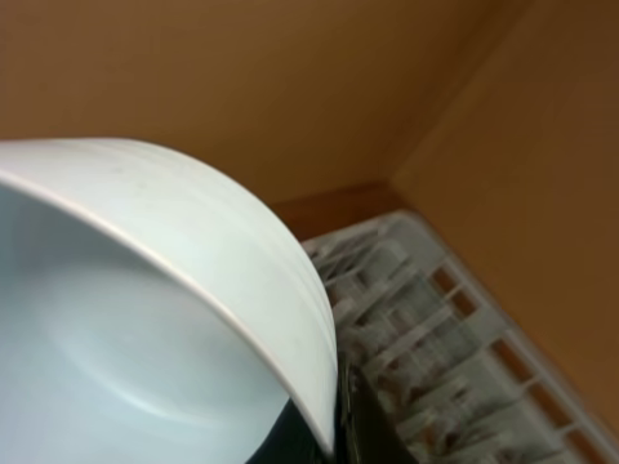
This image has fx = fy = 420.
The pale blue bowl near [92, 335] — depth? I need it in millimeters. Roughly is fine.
131 millimetres.

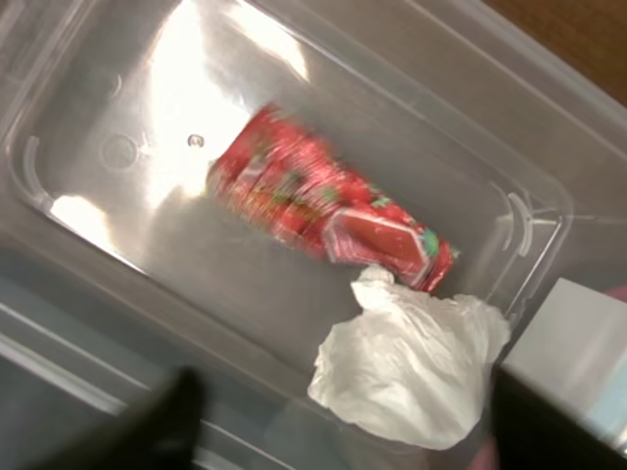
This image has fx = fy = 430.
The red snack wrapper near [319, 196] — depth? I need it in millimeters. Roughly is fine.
229 millimetres.

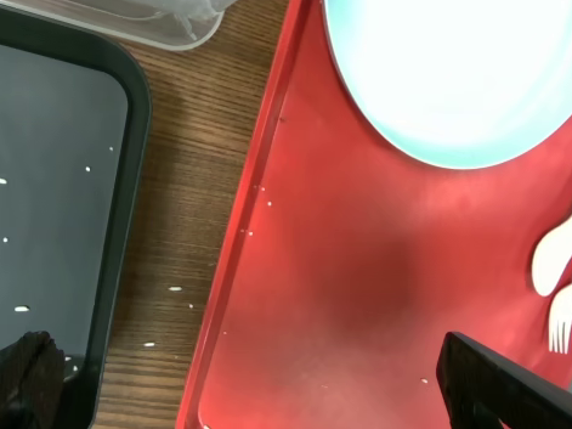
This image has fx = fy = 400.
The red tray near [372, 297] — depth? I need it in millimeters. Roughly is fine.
259 millimetres.

